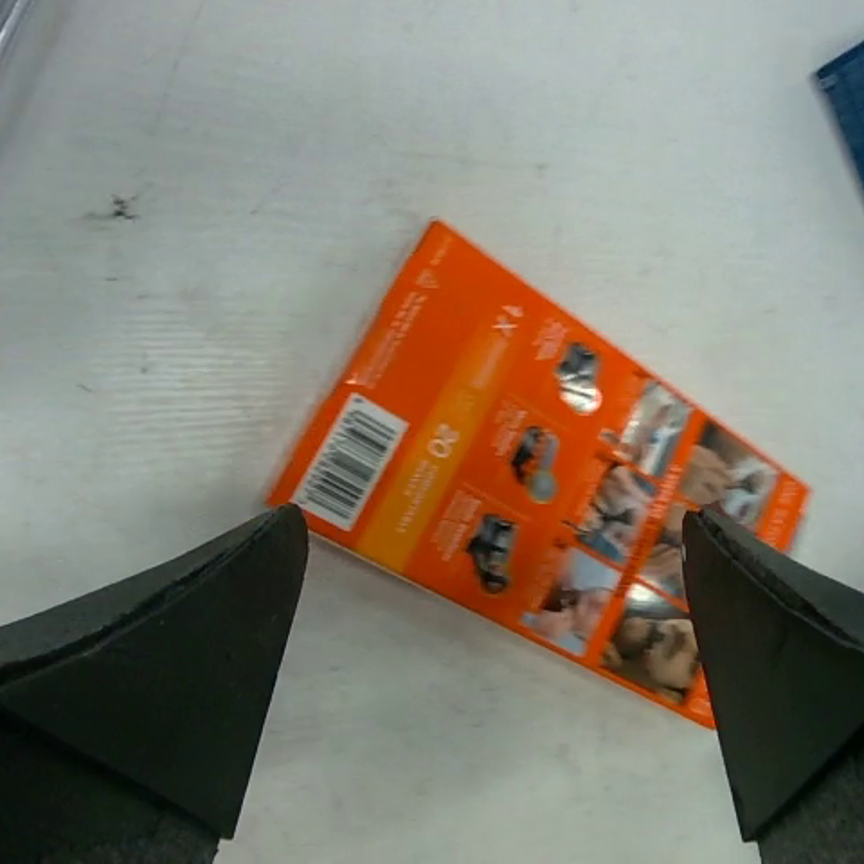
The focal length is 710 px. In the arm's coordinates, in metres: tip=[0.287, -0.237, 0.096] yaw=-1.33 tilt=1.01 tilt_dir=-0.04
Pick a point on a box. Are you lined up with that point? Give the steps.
Box: at (490, 454)
Going straight down, the gripper lands at: (419, 509)
Offset right in the picture ≈ 0.022 m
Offset up in the picture ≈ 0.016 m
Picture right, in the arm's axes = (cos(yaw), sin(yaw)) = (cos(-1.33), sin(-1.33)) = (0.238, -0.971)
Picture up, in the arm's axes = (-sin(yaw), cos(yaw)) = (0.971, 0.238)
Move = offset right * picture right + offset up * picture up = 0.022 * (0.238, -0.971) + 0.016 * (0.971, 0.238) = (0.021, -0.018) m
Goal = tip + move = (0.287, -0.237) + (0.021, -0.018) = (0.308, -0.255) m
Length of the move = sqrt(0.021^2 + (-0.018)^2) = 0.028 m
Lined up (within 0.02 m)? 0.028 >= 0.02, so no
